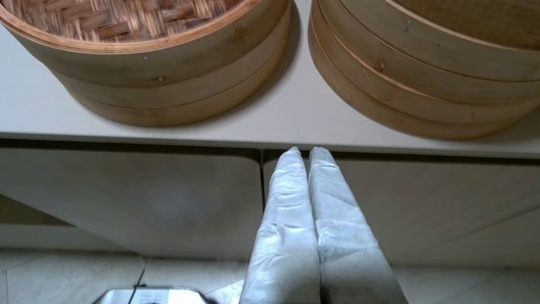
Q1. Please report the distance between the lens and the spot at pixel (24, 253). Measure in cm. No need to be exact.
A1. 115 centimetres

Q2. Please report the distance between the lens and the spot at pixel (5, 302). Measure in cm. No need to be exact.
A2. 109 centimetres

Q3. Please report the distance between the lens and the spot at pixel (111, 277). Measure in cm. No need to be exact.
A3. 112 centimetres

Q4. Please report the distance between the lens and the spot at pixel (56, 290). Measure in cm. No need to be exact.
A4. 110 centimetres

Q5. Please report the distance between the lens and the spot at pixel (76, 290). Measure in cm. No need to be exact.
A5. 110 centimetres

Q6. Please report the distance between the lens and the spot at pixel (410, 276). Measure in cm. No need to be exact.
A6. 115 centimetres

